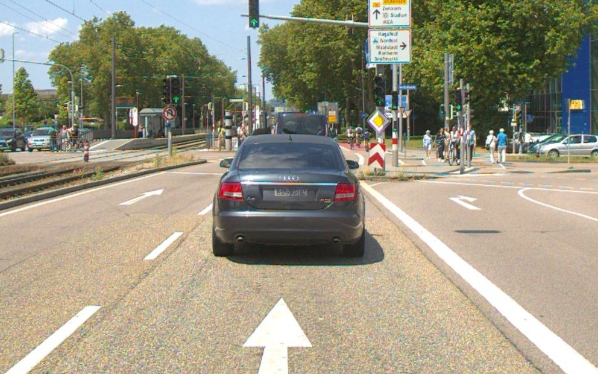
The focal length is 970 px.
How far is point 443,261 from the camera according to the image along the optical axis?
11445 millimetres

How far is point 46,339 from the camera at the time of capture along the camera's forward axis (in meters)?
7.09

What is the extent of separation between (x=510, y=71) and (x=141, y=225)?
65.3 meters

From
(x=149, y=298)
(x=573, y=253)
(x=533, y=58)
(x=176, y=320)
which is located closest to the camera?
(x=176, y=320)

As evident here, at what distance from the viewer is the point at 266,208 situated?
1070 cm

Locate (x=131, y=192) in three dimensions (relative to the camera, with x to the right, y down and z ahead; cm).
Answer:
(-391, 11, 2289)

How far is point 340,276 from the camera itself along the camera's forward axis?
10.2m

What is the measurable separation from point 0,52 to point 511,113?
36.8 metres

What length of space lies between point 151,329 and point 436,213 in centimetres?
1117

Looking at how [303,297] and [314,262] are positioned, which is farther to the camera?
[314,262]

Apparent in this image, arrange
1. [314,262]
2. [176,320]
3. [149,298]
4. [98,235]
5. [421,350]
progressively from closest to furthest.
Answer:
1. [421,350]
2. [176,320]
3. [149,298]
4. [314,262]
5. [98,235]

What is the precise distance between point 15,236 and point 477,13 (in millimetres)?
63896

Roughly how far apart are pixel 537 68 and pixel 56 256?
6909 centimetres

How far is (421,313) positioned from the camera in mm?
8295

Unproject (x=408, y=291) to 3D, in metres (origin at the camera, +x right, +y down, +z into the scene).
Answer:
(1.05, 0.96, 9.39)

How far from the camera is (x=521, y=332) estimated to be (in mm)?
7489

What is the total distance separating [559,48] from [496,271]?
2650 inches

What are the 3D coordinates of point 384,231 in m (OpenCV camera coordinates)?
(1.29, 0.64, 14.68)

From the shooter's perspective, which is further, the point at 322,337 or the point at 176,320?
the point at 176,320

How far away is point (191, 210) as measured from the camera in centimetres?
1815

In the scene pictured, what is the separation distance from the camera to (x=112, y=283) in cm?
964

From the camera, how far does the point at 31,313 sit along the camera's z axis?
806cm

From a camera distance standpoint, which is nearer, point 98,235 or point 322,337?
point 322,337
